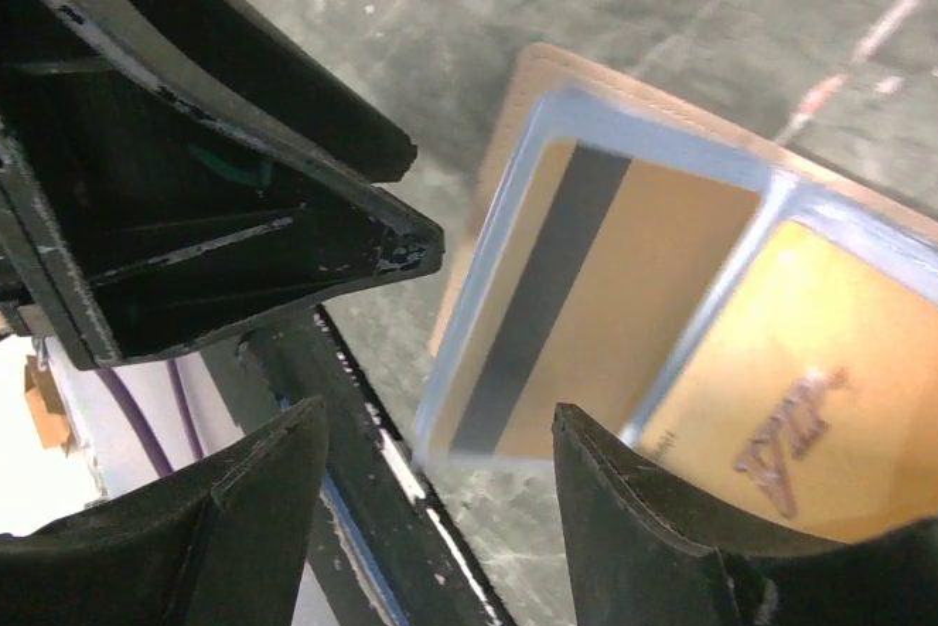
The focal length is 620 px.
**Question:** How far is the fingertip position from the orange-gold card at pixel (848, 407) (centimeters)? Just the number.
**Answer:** 8.6

